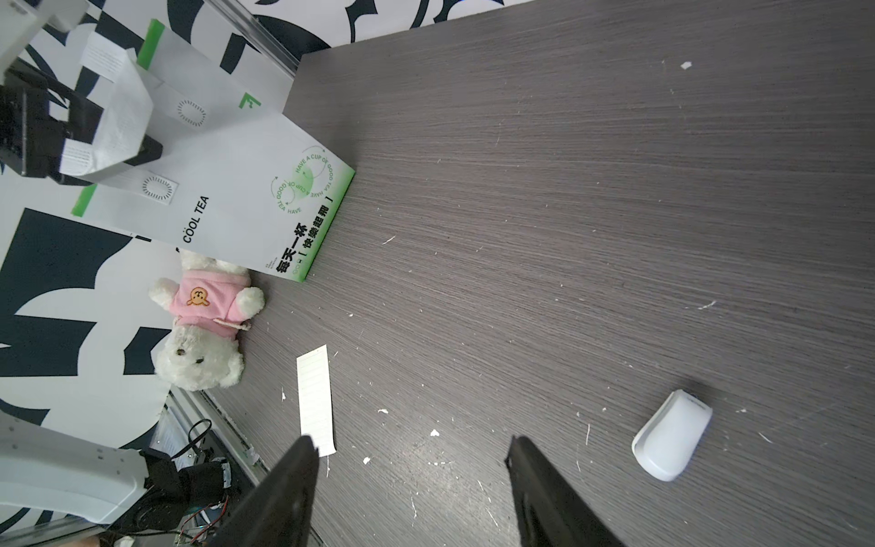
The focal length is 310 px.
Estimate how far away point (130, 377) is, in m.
0.645
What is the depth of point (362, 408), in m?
0.406
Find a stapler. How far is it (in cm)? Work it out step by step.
Location: (672, 436)
Endpoints: (646, 471), (699, 399)
Size in pixels = sqrt((699 - 646)^2 + (471 - 399)^2) = 89 px
Real size ≈ 6.0 cm
Distance from the camera = focal length * real size / size in pixels = 310 * 6.0 / 89 = 20.9 cm
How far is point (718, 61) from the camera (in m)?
0.270
